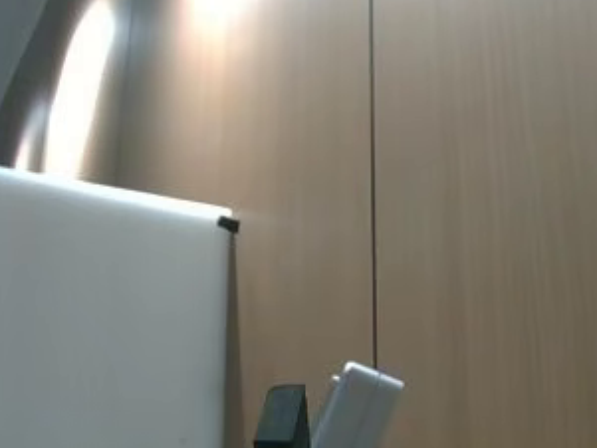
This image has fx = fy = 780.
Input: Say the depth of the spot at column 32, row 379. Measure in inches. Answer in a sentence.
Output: From where the picture was taken, the spot at column 32, row 379 is about 35.6 inches away.
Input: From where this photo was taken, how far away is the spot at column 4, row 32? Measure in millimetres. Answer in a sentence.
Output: From the lens, the spot at column 4, row 32 is about 3963 millimetres away.
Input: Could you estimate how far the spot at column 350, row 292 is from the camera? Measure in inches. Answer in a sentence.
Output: In this image, the depth of the spot at column 350, row 292 is roughly 30.9 inches.
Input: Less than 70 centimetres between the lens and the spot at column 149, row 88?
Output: no
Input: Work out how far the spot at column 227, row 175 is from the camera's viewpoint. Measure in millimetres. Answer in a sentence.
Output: The estimated depth of the spot at column 227, row 175 from the camera is 1145 millimetres.
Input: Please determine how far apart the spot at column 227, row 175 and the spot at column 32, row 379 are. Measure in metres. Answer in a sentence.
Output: A straight line from the spot at column 227, row 175 to the spot at column 32, row 379 would be 0.390 metres long.
